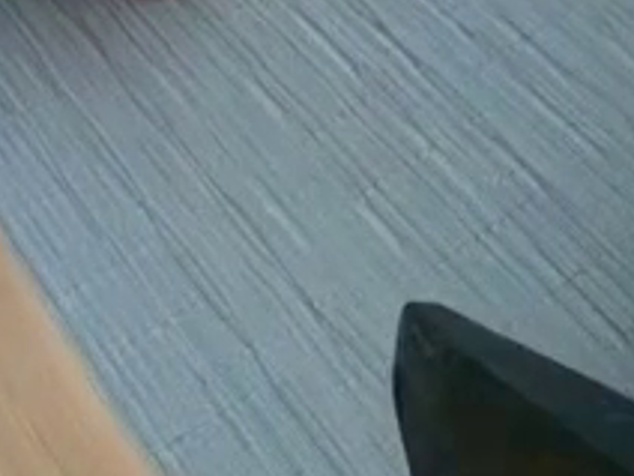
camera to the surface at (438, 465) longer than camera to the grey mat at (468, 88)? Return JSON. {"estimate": false}
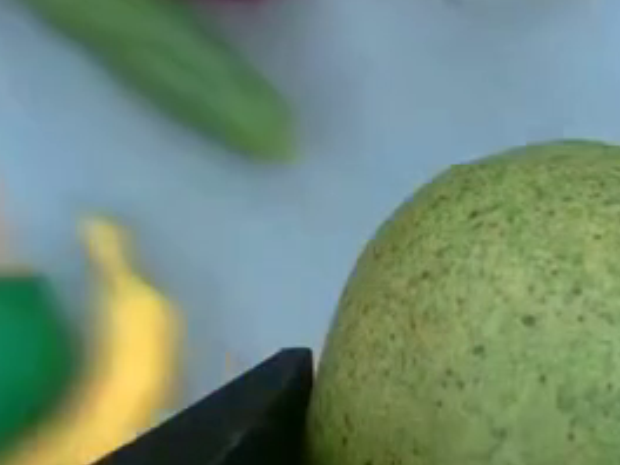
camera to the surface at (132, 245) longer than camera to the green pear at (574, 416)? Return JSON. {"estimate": true}
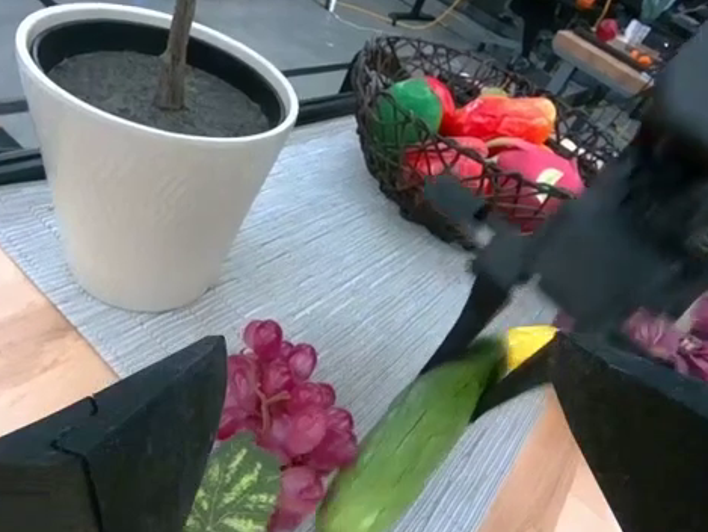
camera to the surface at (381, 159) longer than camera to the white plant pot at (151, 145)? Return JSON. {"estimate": true}
